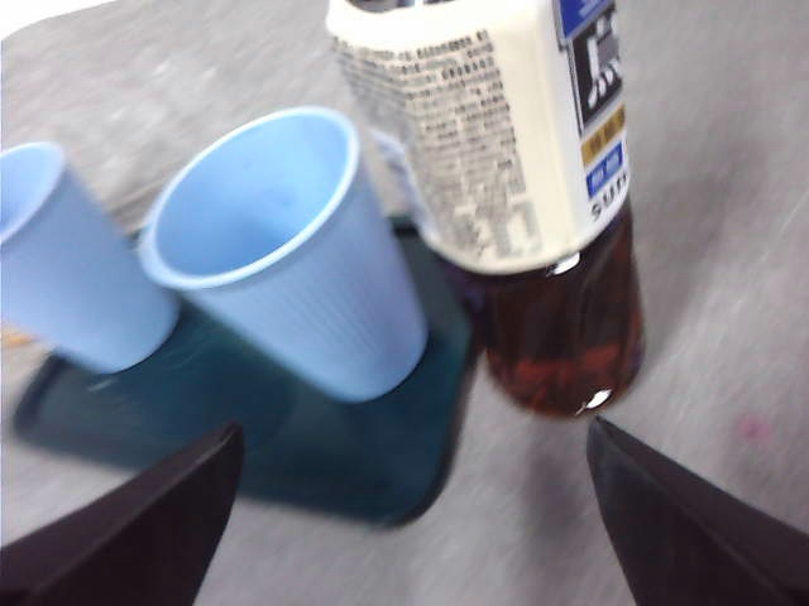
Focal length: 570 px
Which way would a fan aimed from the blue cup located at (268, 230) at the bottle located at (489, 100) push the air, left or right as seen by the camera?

Right.

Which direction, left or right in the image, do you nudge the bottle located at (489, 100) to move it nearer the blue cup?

Left.

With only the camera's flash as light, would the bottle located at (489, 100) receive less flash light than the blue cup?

No.

